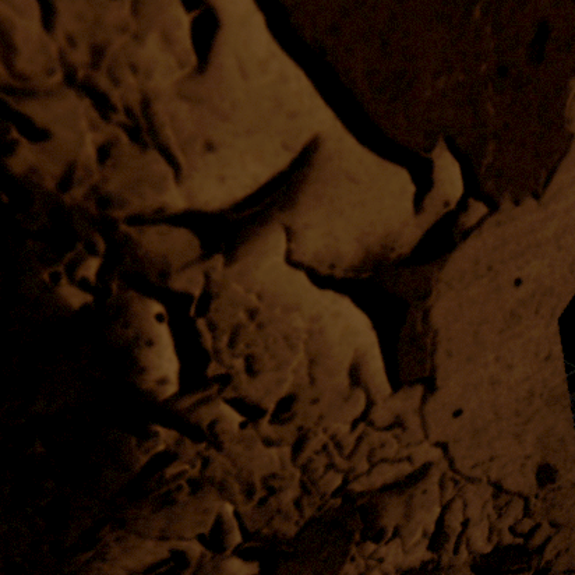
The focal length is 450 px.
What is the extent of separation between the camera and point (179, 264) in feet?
1.17

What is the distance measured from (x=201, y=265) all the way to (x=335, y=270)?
0.37 ft

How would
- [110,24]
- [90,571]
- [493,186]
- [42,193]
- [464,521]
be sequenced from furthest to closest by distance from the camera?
[464,521]
[90,571]
[493,186]
[42,193]
[110,24]

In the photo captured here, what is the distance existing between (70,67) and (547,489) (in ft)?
2.20

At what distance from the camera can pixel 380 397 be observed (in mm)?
440

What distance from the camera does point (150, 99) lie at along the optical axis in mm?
317

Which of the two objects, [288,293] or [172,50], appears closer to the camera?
[172,50]

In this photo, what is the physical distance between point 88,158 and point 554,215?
1.37 ft

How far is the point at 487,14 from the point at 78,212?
353 mm

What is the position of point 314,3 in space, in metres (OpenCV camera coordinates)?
(0.02, -0.21, 0.32)

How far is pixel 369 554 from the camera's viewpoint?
1.65 feet

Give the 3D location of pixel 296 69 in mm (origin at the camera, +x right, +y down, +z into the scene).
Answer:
(8, -162, 330)

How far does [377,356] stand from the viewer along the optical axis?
425mm

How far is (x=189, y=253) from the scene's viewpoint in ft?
1.17

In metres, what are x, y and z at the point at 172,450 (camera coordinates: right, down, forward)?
(-0.10, 0.14, 0.41)

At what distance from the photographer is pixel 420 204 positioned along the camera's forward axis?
0.39 metres

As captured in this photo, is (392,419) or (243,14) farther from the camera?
(392,419)

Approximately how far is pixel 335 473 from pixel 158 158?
340 millimetres

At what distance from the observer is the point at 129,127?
0.32m

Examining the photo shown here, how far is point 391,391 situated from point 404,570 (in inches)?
9.9

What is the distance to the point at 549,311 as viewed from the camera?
18.0 inches

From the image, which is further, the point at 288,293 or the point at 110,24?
the point at 288,293

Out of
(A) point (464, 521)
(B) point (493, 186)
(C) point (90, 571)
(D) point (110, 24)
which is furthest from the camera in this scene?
(A) point (464, 521)
